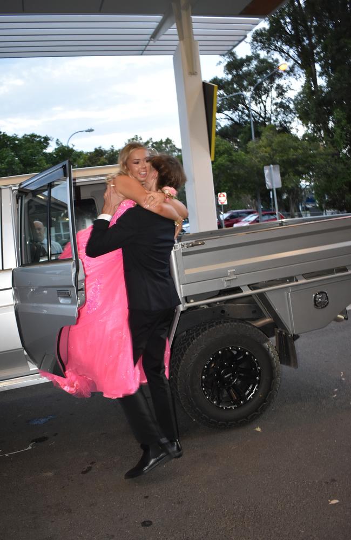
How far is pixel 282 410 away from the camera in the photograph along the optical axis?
14.1 feet

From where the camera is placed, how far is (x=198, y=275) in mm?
3855

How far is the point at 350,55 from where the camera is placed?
33.5m

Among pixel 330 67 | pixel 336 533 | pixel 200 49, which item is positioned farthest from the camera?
pixel 330 67

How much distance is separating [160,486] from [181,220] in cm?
176

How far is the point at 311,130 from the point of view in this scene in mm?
35469

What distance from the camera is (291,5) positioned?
4038cm

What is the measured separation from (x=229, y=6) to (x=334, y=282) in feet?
25.9

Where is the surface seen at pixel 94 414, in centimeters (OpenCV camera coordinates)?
(-72, 129, 465)

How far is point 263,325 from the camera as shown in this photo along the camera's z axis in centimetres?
432

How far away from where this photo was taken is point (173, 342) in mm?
4051

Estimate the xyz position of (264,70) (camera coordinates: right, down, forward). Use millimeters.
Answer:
(8513, -19006, 49844)

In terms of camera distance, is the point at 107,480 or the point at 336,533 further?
the point at 107,480

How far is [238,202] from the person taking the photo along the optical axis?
55.3 meters

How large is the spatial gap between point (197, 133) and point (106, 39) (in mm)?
3281

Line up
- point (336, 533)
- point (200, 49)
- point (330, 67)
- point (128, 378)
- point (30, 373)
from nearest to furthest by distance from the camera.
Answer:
point (336, 533), point (128, 378), point (30, 373), point (200, 49), point (330, 67)

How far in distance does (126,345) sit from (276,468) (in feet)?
4.10

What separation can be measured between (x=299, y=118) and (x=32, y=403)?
34912mm

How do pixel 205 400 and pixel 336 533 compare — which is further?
pixel 205 400

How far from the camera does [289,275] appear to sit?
13.4ft

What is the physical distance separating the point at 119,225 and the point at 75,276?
48cm

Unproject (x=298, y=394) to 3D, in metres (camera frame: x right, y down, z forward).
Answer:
(1.09, 1.09, 4.60)
